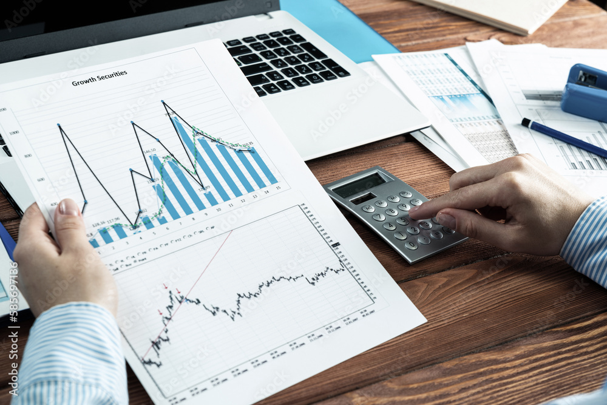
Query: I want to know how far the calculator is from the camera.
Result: 51.7 centimeters.
